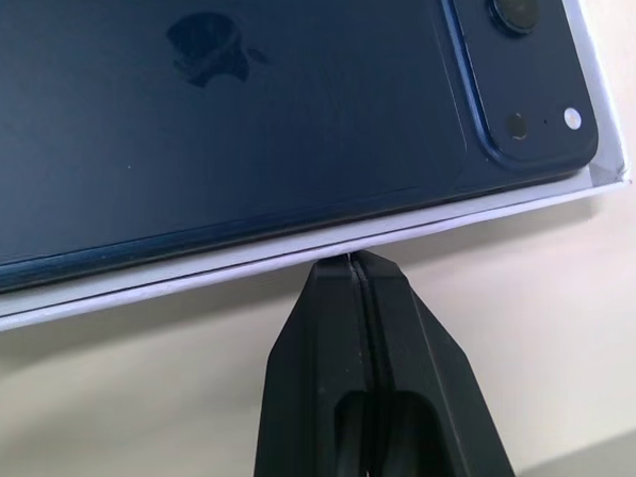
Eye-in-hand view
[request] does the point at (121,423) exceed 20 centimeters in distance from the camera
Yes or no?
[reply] no
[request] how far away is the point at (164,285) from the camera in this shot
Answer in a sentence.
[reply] The point at (164,285) sits 8.3 centimeters from the camera.
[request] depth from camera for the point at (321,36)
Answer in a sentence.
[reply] Measured from the camera, the point at (321,36) is 9.4 centimeters away.
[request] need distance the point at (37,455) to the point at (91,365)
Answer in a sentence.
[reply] Taking depth into account, the point at (37,455) and the point at (91,365) are 2.1 centimeters apart.
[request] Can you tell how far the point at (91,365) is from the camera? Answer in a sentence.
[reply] The point at (91,365) sits 9.4 centimeters from the camera.
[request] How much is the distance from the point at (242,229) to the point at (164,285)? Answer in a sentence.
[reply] The point at (242,229) and the point at (164,285) are 1.9 centimeters apart.
